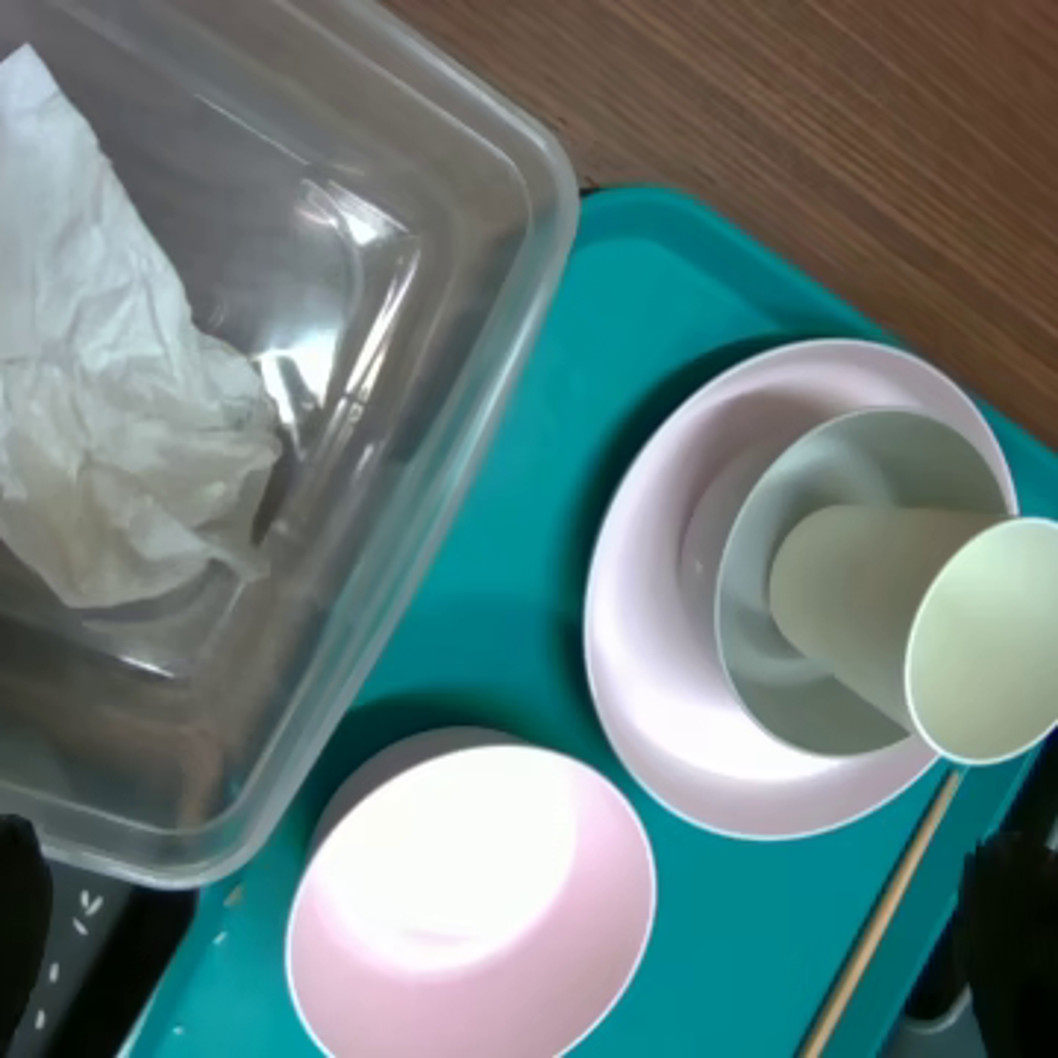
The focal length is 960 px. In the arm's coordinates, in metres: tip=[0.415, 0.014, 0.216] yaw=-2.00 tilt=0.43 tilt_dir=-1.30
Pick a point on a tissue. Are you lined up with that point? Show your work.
Tissue: pixel (24, 357)
Going straight down, the gripper lands at: (273, 517)
Gap right in the picture ~ -0.063 m
Gap up in the picture ~ 0.049 m
Picture right, in the arm's axes = (cos(yaw), sin(yaw)) = (cos(-2.00), sin(-2.00)) = (-0.416, -0.909)
Picture up, in the arm's axes = (-sin(yaw), cos(yaw)) = (0.909, -0.416)
Move = gap right * picture right + gap up * picture up = -0.063 * (-0.416, -0.909) + 0.049 * (0.909, -0.416) = (0.071, 0.037) m
Goal = tip + move = (0.415, 0.014) + (0.071, 0.037) = (0.486, 0.051) m
Distance to move = sqrt(0.071**2 + 0.037**2) = 0.080 m
Lined up (within 0.02 m)? 0.080 >= 0.02, so no
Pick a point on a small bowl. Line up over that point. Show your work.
Small bowl: pixel (477, 891)
Going straight down, the gripper lands at: (273, 517)
Gap right in the picture ~ 0.065 m
Gap up in the picture ~ -0.135 m
Picture right, in the arm's axes = (cos(yaw), sin(yaw)) = (cos(-2.00), sin(-2.00)) = (-0.416, -0.909)
Picture up, in the arm's axes = (-sin(yaw), cos(yaw)) = (0.909, -0.416)
Move = gap right * picture right + gap up * picture up = 0.065 * (-0.416, -0.909) + (-0.135) * (0.909, -0.416) = (-0.150, -0.003) m
Goal = tip + move = (0.415, 0.014) + (-0.150, -0.003) = (0.265, 0.011) m
Distance to move = sqrt((-0.150)**2 + (-0.003)**2) = 0.150 m
Lined up before moving (within 0.02 m)? 0.150 >= 0.02, so no
